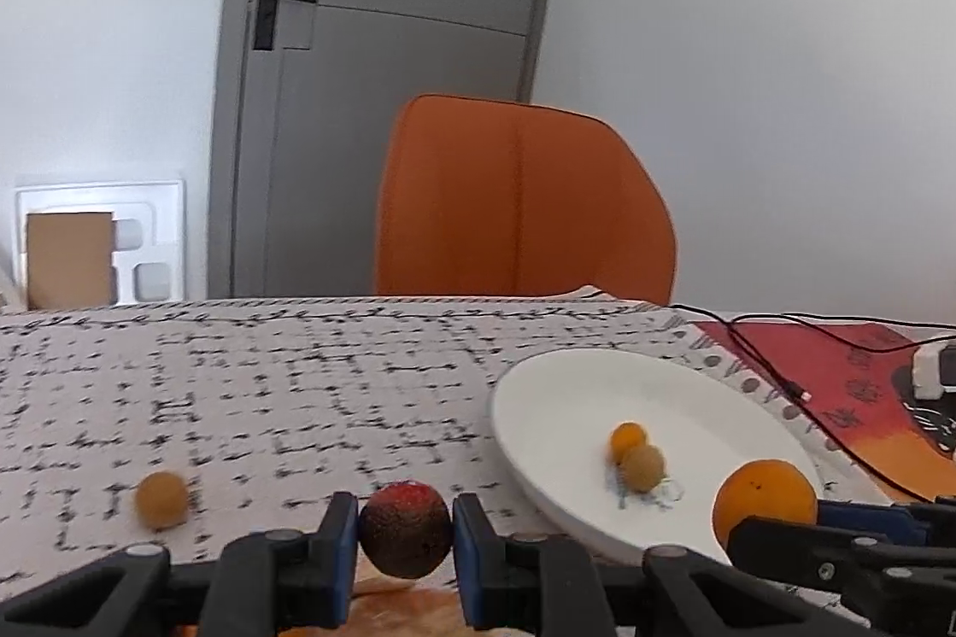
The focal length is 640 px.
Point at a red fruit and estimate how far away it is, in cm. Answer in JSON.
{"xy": [403, 521], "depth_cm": 13.5}
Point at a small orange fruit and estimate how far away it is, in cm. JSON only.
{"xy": [773, 490], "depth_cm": 17.8}
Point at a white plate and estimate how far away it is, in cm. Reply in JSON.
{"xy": [560, 406], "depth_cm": 38.8}
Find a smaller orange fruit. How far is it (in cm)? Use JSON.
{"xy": [626, 436], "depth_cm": 35.6}
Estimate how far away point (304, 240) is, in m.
1.722
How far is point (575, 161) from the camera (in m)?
0.865
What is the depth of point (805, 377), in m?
0.542
